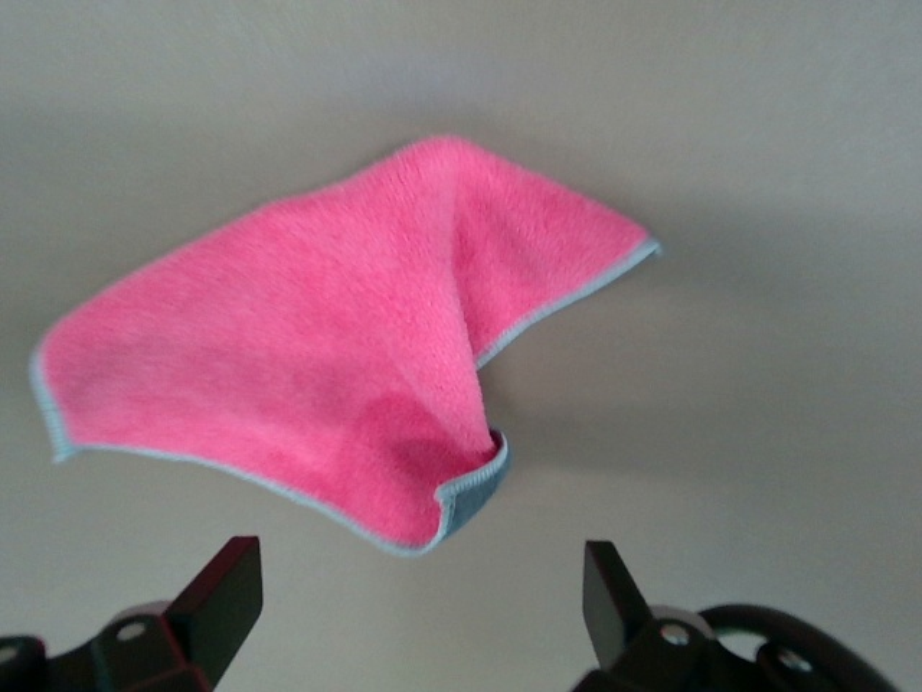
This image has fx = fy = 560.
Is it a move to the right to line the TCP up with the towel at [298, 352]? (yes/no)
no
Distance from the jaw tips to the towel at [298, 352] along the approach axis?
3.6 inches
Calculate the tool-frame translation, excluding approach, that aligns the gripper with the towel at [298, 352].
2.4 inches left, 1.9 inches up
